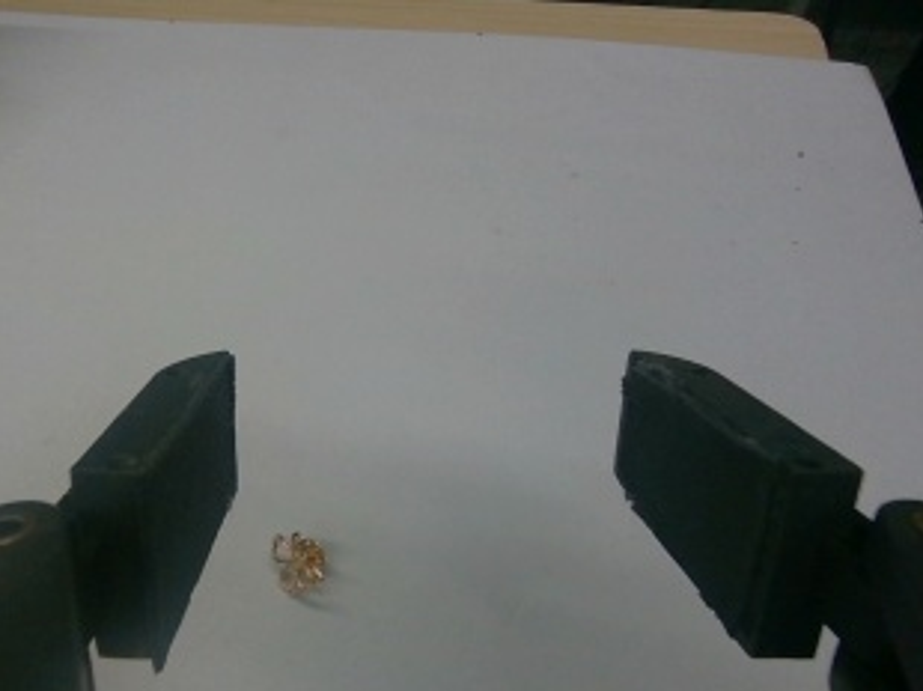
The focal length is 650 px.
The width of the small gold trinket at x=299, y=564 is 1.5 centimetres.
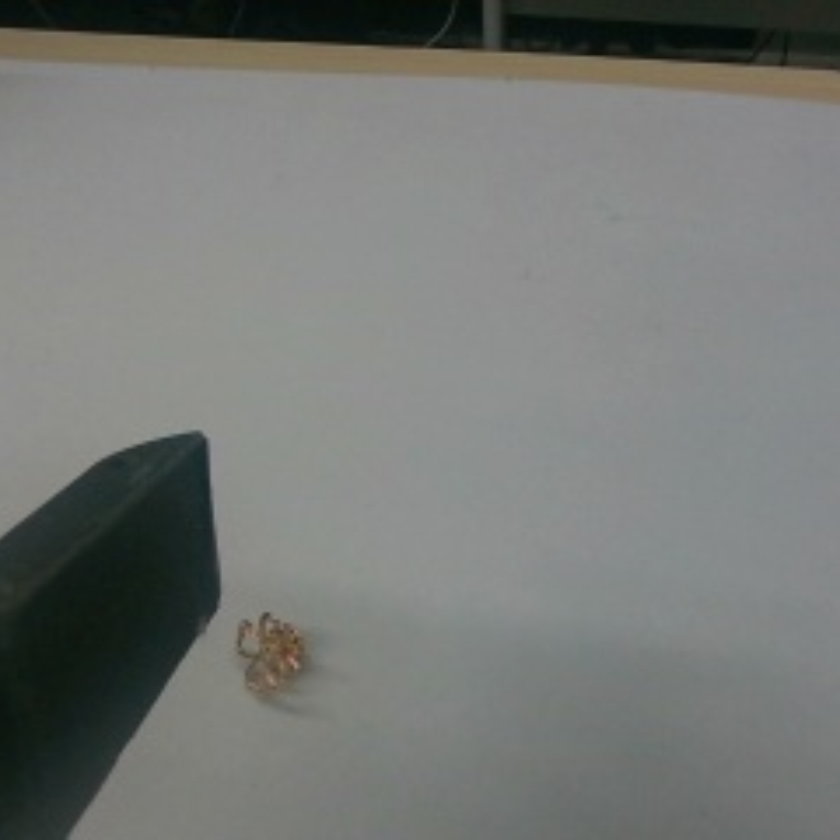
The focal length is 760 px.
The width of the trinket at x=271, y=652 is 1.4 centimetres.
